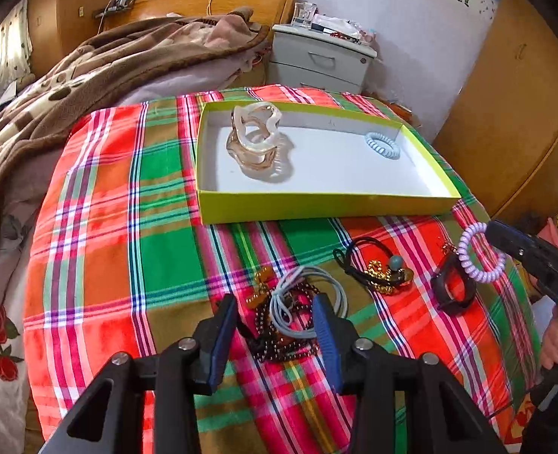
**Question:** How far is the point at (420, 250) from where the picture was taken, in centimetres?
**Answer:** 19.4 cm

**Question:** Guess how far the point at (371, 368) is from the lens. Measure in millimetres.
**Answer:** 60 mm

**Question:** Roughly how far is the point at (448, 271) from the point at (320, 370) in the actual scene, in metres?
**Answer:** 0.146 m

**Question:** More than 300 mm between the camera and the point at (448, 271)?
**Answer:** no

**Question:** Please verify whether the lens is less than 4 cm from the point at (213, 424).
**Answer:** no

